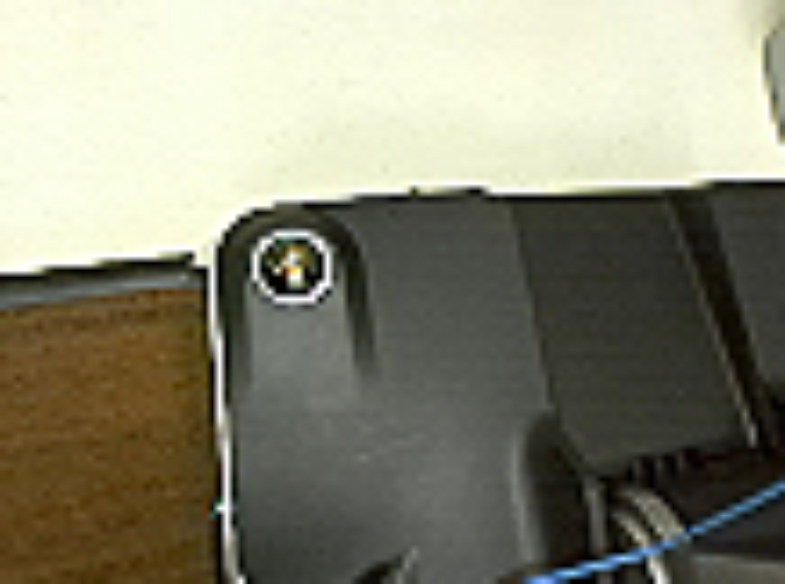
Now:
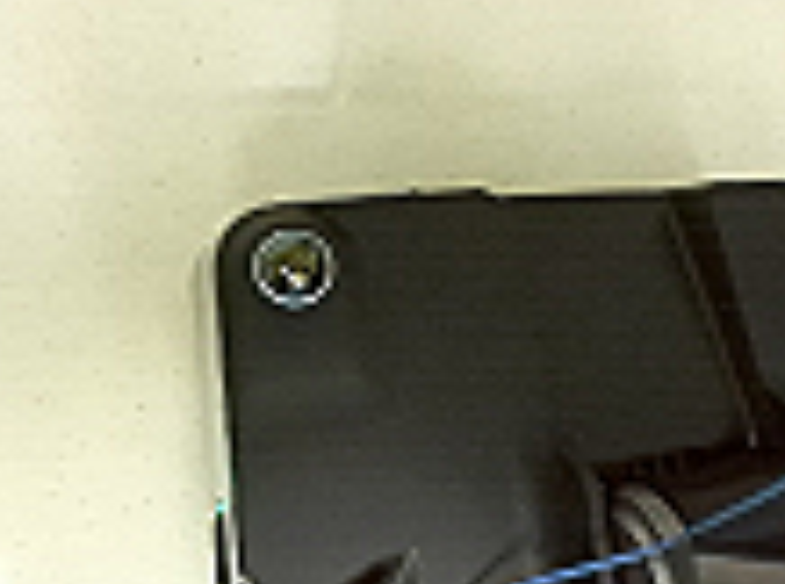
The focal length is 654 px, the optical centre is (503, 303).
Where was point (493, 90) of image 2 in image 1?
[492, 90]
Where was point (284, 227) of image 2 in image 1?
[284, 226]
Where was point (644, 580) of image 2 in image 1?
[644, 581]
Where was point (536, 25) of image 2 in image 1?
[536, 25]
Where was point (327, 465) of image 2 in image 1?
[325, 465]
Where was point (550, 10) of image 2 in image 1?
[550, 11]
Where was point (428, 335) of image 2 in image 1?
[427, 335]
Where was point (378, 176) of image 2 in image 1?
[377, 177]
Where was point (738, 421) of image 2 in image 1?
[738, 422]
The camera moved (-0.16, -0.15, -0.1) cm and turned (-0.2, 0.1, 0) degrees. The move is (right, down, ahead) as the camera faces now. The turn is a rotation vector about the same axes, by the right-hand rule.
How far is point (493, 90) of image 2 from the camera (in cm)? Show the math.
In image 1: (492, 90)
Lens distortion: small
Without the rotation = (492, 90) rotated by (0.2, -0.1, 0) degrees = (491, 87)
Parallax in y = 87 - 90 = -3 px, too small to triangulate
Estimated depth ~ 85.0 cm
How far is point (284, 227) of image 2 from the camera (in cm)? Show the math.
In image 1: (284, 226)
Lens distortion: small
Without the rotation = (284, 226) rotated by (0.2, -0.1, 0) degrees = (283, 224)
Parallax in y = 224 - 227 = -3 px, too small to triangulate
Estimated depth ~ 45.6 cm
